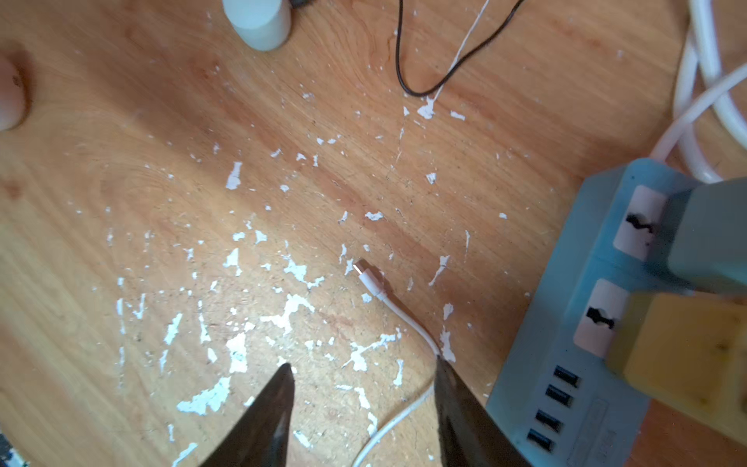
Is the pale blue power strip positioned to the left or right of the gripper in this frame?
(A) left
(B) right
-> (B) right
how far in front of the tool tip is the pale blue power strip, along the approach
I need it in m.
-> 0.014 m
As seen by the hand camera, should the hand move up or down to line up on the pale blue power strip?
(A) down
(B) up
-> (A) down
